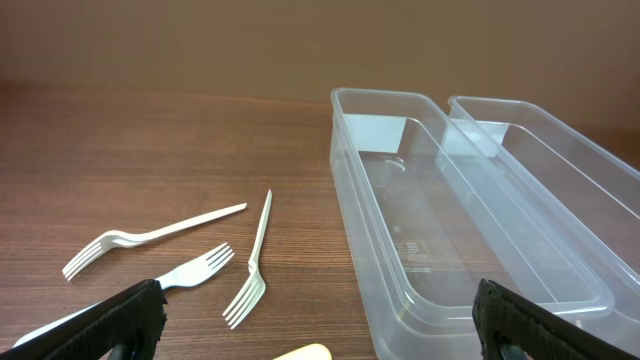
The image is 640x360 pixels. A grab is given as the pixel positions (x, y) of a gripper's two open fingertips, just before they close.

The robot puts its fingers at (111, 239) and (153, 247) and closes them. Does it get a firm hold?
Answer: No

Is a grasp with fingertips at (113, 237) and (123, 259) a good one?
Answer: Yes

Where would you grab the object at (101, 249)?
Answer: [[113, 227], [140, 265]]

